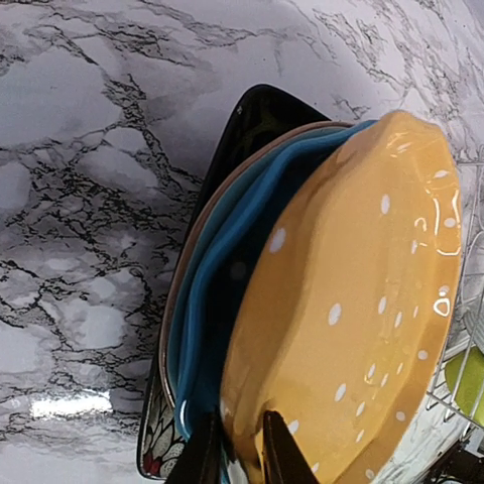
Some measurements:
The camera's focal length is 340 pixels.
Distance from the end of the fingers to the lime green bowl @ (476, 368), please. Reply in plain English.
My estimate: 31 centimeters.

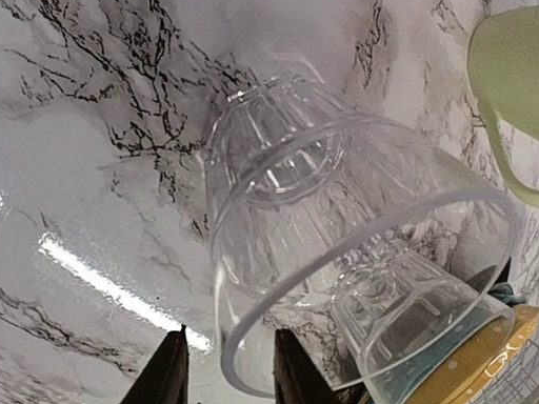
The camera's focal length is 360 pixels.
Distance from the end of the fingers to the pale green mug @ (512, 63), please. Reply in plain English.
My estimate: 18 centimeters.

